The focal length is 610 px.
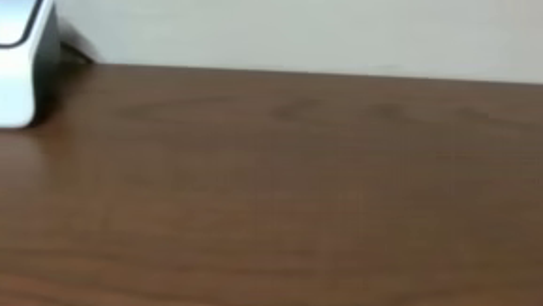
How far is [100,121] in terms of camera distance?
50.8 cm

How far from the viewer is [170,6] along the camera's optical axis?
581 millimetres

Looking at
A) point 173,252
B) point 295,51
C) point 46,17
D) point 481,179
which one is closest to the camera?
point 173,252

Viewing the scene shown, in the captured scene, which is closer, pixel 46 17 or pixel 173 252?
pixel 173 252

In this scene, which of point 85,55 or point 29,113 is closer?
point 29,113

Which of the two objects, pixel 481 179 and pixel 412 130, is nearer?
pixel 481 179

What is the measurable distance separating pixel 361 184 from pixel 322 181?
0.093 ft

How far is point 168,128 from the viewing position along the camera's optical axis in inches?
19.67

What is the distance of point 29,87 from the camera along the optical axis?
0.469 metres

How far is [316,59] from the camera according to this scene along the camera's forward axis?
23.72 inches

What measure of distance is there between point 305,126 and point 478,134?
0.143 m

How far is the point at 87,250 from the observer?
0.366 m

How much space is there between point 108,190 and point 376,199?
0.613 feet

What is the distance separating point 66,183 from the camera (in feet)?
1.399

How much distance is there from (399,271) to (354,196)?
0.077 m

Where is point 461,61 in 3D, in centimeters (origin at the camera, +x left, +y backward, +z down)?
(-18.2, -59.7, -8.9)

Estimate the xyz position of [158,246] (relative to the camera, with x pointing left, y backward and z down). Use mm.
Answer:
(70, -372, 58)

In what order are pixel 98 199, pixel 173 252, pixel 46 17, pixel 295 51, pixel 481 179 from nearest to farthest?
1. pixel 173 252
2. pixel 98 199
3. pixel 481 179
4. pixel 46 17
5. pixel 295 51

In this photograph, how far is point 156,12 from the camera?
22.97 inches

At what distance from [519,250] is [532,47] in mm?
276

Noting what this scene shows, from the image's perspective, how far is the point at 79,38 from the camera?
60.0 cm

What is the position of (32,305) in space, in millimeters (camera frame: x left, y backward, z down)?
(130, -325, 83)

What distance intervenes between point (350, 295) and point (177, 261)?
10.3cm
